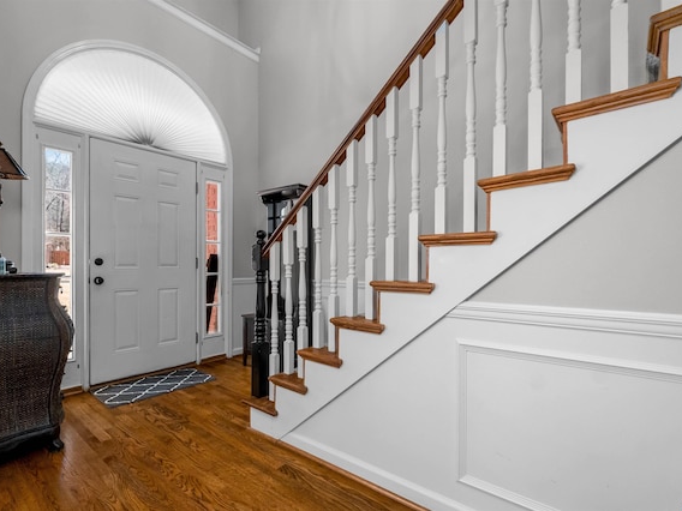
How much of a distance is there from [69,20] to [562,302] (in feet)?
12.1

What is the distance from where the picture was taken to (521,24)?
93.9 inches

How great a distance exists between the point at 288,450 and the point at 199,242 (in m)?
2.27

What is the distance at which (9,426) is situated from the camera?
1799mm

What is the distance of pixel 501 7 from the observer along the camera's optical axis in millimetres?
1366

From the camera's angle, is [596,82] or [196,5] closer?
[596,82]

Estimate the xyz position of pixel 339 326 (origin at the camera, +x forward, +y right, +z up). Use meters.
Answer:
(1.78, -0.01, -0.34)

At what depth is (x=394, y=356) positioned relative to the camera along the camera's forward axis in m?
1.61

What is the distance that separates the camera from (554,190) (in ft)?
4.08

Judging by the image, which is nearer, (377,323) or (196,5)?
(377,323)

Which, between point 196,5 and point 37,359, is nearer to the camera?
point 37,359

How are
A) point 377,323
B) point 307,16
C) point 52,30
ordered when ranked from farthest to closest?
point 307,16 → point 52,30 → point 377,323

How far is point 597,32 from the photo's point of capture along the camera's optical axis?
215cm

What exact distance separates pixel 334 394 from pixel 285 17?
376 centimetres

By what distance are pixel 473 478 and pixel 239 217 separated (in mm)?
3216

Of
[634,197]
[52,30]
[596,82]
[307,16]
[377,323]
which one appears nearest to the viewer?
[634,197]

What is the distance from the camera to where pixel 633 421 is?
1146 millimetres

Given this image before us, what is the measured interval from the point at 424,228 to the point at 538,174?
1545 mm

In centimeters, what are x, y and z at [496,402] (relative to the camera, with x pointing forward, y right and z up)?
(137, 57, -54)

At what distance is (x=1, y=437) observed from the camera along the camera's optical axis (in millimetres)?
1768

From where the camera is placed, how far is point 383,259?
303cm

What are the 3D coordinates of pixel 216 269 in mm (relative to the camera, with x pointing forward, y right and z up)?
(3748, -1279, -141)

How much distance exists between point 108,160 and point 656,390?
3.54 meters
